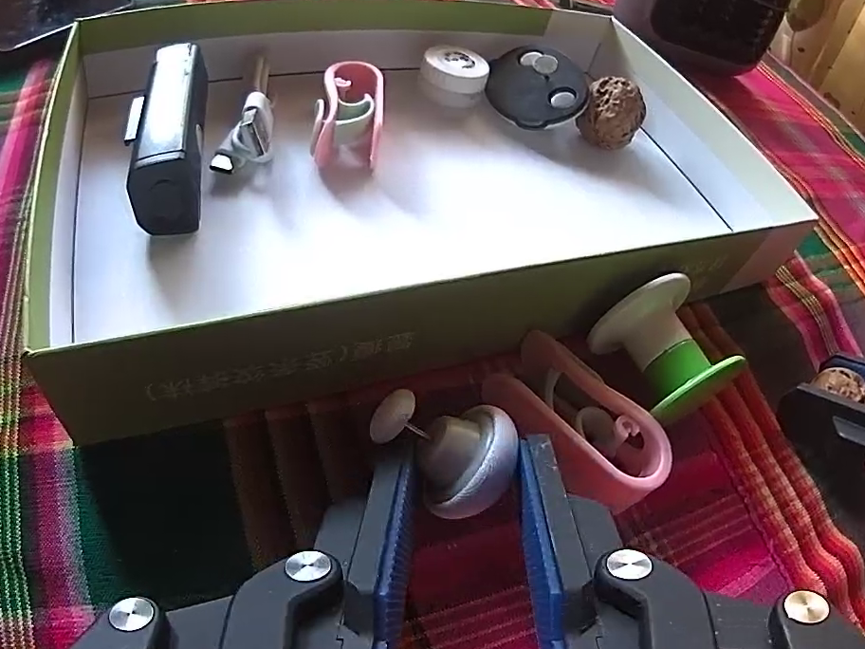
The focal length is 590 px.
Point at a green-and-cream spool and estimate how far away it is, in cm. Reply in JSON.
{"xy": [662, 344], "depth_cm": 14.5}
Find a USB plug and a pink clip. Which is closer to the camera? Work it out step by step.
USB plug: at (246, 134), depth ≈ 16.2 cm
Pink clip: at (351, 113), depth ≈ 18.9 cm
Comparison: 16.2 < 18.9
Closer: USB plug
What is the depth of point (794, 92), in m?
0.40
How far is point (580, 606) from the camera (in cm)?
7.2
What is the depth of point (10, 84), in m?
0.18
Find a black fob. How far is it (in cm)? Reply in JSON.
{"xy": [531, 101], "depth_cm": 22.3}
